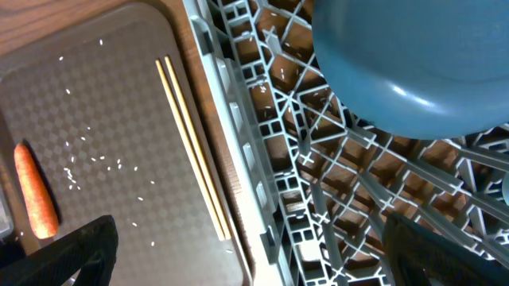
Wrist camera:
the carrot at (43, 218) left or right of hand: Left
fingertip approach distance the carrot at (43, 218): 203 mm
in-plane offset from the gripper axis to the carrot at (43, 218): Left by 289 mm / down by 172 mm
